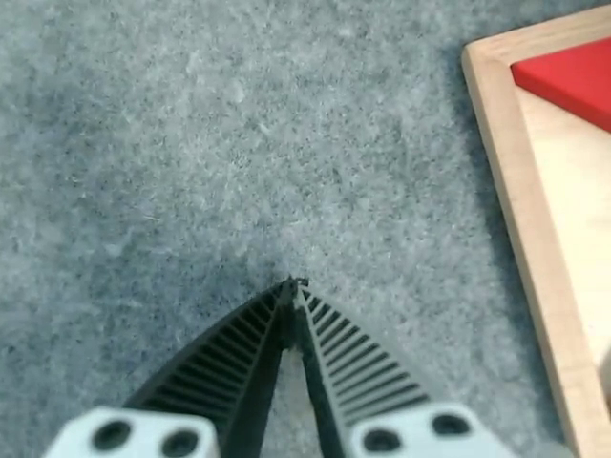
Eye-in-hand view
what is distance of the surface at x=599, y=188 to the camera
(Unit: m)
approximately 0.124m

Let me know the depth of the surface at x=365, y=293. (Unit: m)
approximately 0.133m

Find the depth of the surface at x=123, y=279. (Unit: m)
approximately 0.144m

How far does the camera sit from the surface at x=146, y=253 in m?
approximately 0.144m

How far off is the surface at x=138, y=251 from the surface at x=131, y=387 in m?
approximately 0.044m

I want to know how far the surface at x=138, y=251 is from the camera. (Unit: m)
approximately 0.144m

